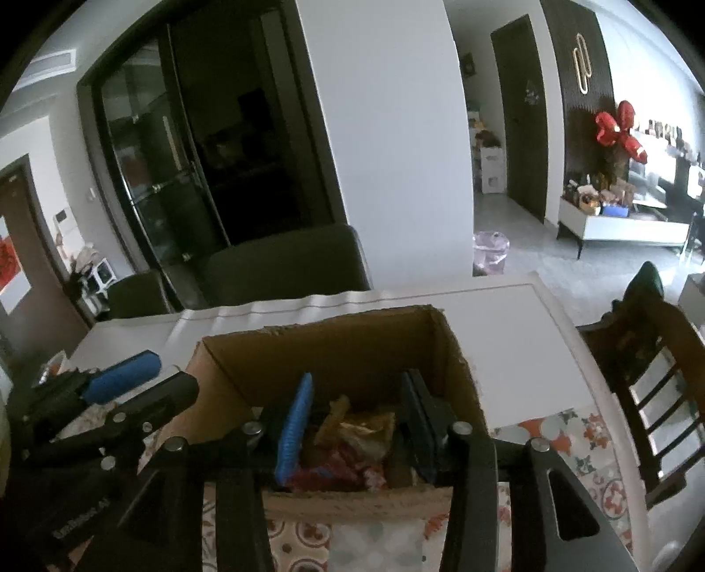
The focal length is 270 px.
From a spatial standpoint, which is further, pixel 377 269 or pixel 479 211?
pixel 479 211

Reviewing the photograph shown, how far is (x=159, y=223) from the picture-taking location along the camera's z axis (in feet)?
4.504

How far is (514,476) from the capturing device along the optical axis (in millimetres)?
61

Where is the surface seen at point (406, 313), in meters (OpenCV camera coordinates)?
(0.041, 0.009, 0.226)

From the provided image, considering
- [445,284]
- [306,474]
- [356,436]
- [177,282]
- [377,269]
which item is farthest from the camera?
[177,282]

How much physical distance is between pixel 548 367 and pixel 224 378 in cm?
40.9

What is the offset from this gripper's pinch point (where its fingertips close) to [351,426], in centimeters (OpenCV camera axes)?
(-0.6, 9.1, 13.1)

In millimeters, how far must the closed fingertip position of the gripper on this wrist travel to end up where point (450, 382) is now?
103

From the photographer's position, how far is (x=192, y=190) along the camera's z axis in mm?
1241

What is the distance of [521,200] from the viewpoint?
2.468 m

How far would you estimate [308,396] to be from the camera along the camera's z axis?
10.7cm

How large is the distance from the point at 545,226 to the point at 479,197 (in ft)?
3.260

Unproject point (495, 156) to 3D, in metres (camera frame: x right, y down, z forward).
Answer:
(1.629, -1.727, 2.568)

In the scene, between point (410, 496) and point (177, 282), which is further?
point (177, 282)

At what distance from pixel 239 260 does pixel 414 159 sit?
86.0cm

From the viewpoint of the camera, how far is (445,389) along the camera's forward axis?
21.5 centimetres

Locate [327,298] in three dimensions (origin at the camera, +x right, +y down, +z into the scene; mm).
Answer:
(-56, -8, 515)

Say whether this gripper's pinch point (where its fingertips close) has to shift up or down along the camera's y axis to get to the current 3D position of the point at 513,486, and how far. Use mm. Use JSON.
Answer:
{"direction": "down", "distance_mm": 21}

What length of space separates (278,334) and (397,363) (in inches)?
4.56

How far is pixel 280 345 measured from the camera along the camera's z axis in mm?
243

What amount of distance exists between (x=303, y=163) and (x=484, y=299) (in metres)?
1.146

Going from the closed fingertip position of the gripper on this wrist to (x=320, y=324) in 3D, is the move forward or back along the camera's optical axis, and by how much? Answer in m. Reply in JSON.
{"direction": "forward", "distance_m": 0.104}

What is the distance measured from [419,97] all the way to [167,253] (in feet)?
5.767

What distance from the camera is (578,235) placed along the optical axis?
1.507 meters

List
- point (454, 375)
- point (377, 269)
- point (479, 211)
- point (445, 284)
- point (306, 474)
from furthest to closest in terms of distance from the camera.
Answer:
1. point (479, 211)
2. point (377, 269)
3. point (445, 284)
4. point (306, 474)
5. point (454, 375)

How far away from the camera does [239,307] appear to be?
0.552 metres

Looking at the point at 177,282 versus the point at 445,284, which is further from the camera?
the point at 177,282
